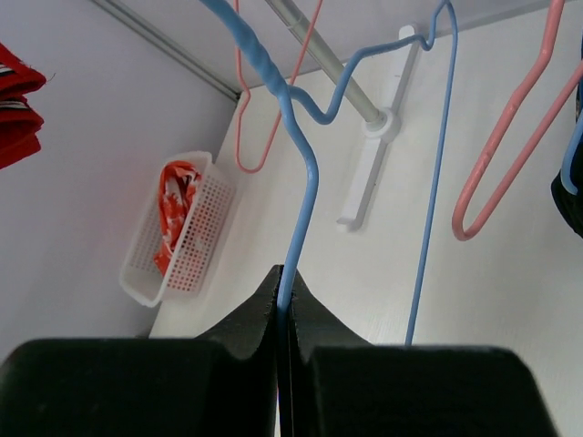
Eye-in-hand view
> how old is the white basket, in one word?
unknown
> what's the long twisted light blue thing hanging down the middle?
a plastic-coated hanger
> Depth of the spot at pixel (173, 205) from the viewer? Roughly is fine.
Approx. 29 in
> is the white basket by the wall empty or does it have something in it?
it has something in it.
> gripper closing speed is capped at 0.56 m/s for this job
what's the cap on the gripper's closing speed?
it's capped at 0.56 m/s.
